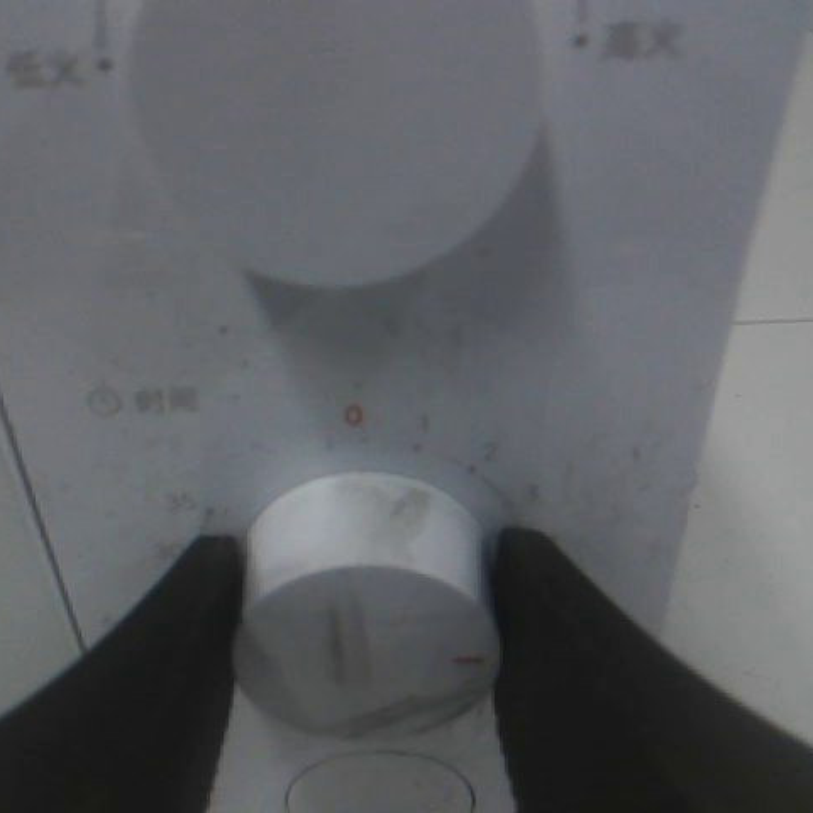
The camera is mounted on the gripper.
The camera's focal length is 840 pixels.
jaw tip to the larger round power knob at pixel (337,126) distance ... 70 millimetres
